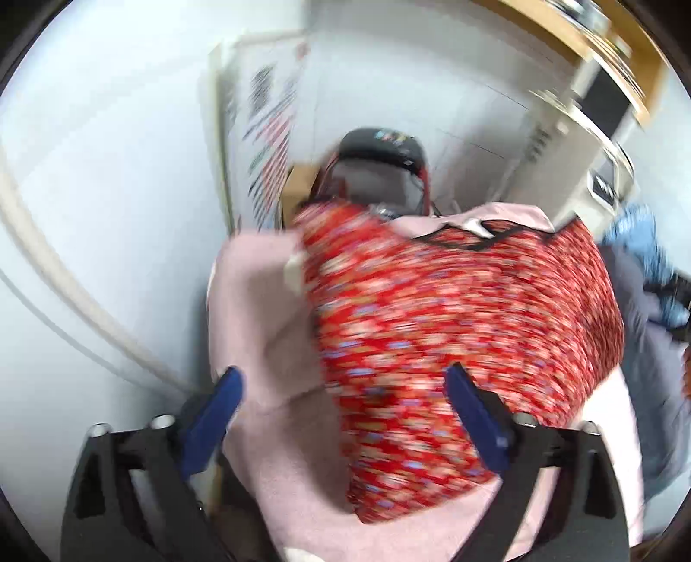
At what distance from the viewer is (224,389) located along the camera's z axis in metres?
0.09

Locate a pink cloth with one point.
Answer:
[258,311]

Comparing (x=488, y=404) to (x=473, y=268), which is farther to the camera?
(x=473, y=268)

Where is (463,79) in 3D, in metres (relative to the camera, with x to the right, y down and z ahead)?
(0.450, -0.817, 0.696)

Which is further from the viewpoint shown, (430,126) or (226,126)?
(430,126)

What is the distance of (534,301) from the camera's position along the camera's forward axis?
0.20 m

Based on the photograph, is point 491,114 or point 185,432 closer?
point 185,432

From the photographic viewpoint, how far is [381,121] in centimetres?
90.1

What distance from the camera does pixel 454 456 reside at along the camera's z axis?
126 mm

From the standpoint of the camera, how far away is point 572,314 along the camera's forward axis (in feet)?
0.66

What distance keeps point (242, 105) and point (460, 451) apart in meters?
0.57

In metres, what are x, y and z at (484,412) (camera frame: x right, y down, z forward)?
(0.048, 0.041, 0.077)

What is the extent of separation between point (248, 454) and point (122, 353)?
8.74 inches

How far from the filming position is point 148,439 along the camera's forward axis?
0.06m

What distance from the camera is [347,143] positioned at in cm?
79.6

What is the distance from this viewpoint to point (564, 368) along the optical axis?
168mm

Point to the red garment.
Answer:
(454, 346)

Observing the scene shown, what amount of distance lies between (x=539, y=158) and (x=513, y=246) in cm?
70.4

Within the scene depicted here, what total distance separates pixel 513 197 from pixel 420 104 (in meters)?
0.50
